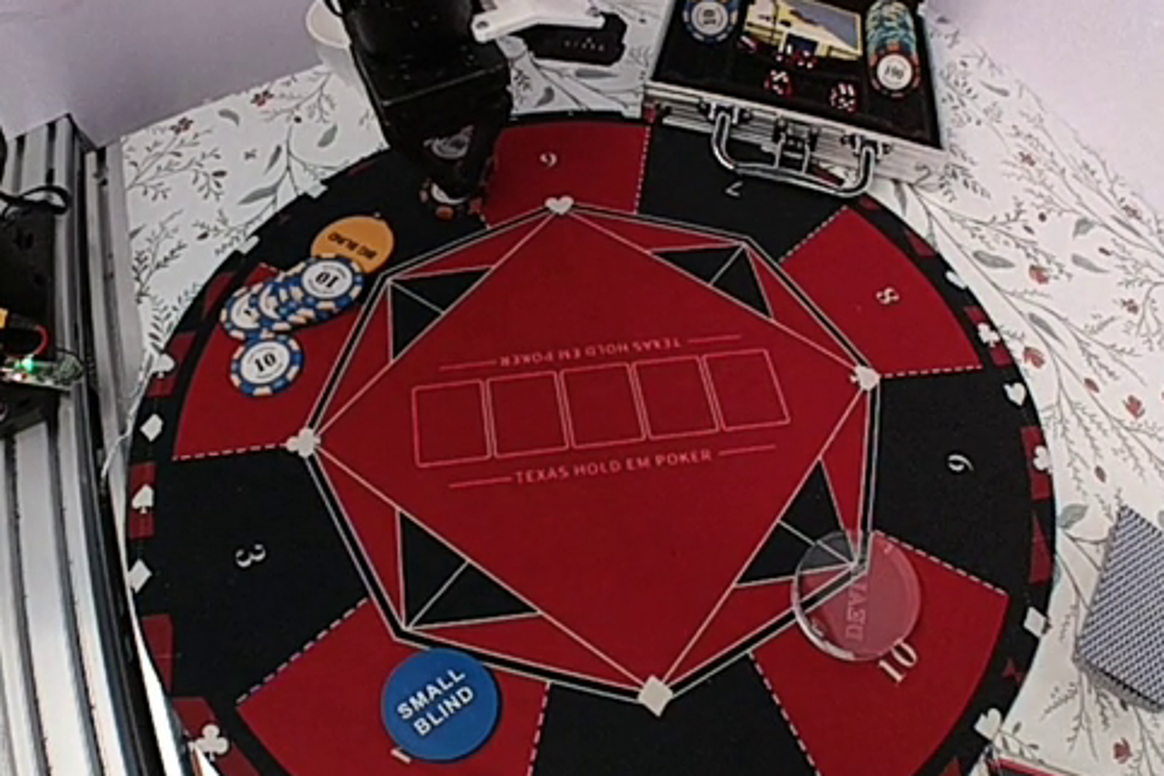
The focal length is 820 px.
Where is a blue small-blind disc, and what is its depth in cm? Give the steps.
Position in the image: (439, 692)
Opposite edges: (381, 706), (500, 706)
Apparent span = 500 - 381 = 119 px
Actual span: about 4.9 cm
Distance from the camera = focal length * actual span / apparent span = 820 * 4.9 / 119 = 33.8 cm
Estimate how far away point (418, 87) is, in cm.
35.3
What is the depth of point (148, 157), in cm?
52.8
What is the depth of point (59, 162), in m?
0.538
